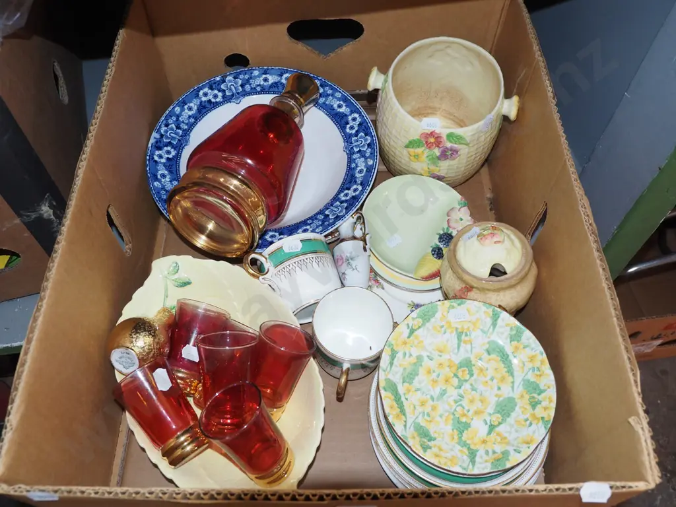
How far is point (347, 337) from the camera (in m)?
0.55
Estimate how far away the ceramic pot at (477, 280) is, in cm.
61.4
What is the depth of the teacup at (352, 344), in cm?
58.1
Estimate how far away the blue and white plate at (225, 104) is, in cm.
65.5
